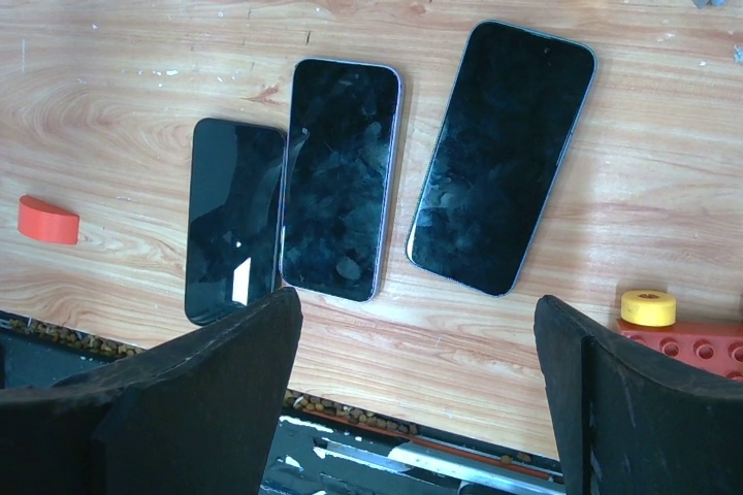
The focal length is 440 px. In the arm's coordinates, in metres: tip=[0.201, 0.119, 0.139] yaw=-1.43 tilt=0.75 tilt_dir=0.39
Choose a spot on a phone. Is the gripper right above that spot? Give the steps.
Phone: pixel (526, 71)
Spot straight below the gripper: (470, 246)
Error right in the image ≈ 0.031 m
Error up in the image ≈ 0.097 m
Image right, in the arm's axes = (cos(yaw), sin(yaw)) = (cos(-1.43), sin(-1.43)) = (0.140, -0.990)
Image up, in the arm's axes = (-sin(yaw), cos(yaw)) = (0.990, 0.140)
Move = error right · image right + error up · image up = 0.031 · (0.140, -0.990) + 0.097 · (0.990, 0.140) = (0.100, -0.017) m
Target = tip + move = (0.201, 0.119) + (0.100, -0.017) = (0.301, 0.102) m
Distance to move = √(0.100² + (-0.017)²) = 0.101 m
Lined up (within 0.02 m)? 0.101 ≥ 0.02, so no
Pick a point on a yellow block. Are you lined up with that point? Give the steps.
Yellow block: pixel (648, 306)
Spot straight below the gripper: (470, 246)
Error right in the image ≈ 0.096 m
Error up in the image ≈ -0.027 m
Image right, in the arm's axes = (cos(yaw), sin(yaw)) = (cos(-1.43), sin(-1.43)) = (0.140, -0.990)
Image up, in the arm's axes = (-sin(yaw), cos(yaw)) = (0.990, 0.140)
Move = error right · image right + error up · image up = 0.096 · (0.140, -0.990) + (-0.027) · (0.990, 0.140) = (-0.013, -0.099) m
Target = tip + move = (0.201, 0.119) + (-0.013, -0.099) = (0.188, 0.020) m
Distance to move = √((-0.013)² + (-0.099)²) = 0.100 m
Lined up (within 0.02 m)? 0.100 ≥ 0.02, so no
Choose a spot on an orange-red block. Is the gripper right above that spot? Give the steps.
Orange-red block: pixel (46, 222)
Spot straight below the gripper: (470, 246)
Error right in the image ≈ -0.327 m
Error up in the image ≈ 0.008 m
Image right, in the arm's axes = (cos(yaw), sin(yaw)) = (cos(-1.43), sin(-1.43)) = (0.140, -0.990)
Image up, in the arm's axes = (-sin(yaw), cos(yaw)) = (0.990, 0.140)
Move = error right · image right + error up · image up = -0.327 · (0.140, -0.990) + 0.008 · (0.990, 0.140) = (-0.038, 0.325) m
Target = tip + move = (0.201, 0.119) + (-0.038, 0.325) = (0.163, 0.444) m
Distance to move = √((-0.038)² + 0.325²) = 0.327 m
Lined up (within 0.02 m)? 0.327 ≥ 0.02, so no
